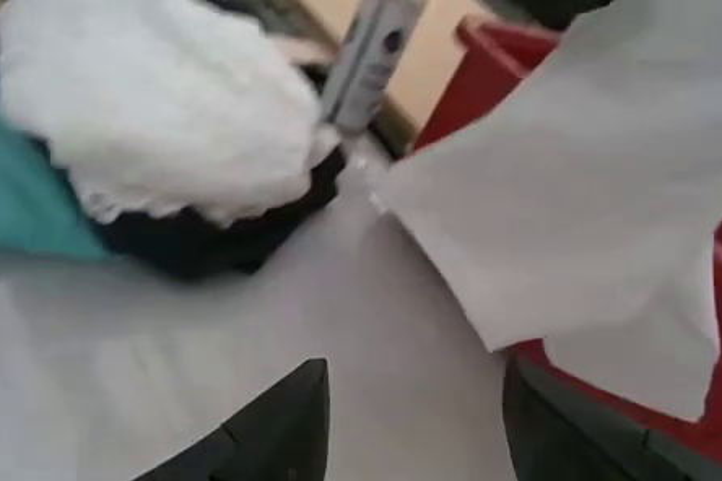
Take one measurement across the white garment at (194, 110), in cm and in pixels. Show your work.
Real size ~ 23.4 cm
Opposite edges: (0, 110), (319, 110)
Apparent size = 319 - 0 = 319 px
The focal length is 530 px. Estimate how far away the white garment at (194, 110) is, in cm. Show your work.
Distance = focal length * real size / apparent size = 530 * 23.4 / 319 = 38.9 cm
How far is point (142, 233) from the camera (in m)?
0.385
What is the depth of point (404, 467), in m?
0.413
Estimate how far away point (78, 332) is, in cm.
36.4
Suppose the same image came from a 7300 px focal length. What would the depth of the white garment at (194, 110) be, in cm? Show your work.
Distance = focal length * real size / apparent size = 7300 * 23.4 / 319 = 535.5 cm
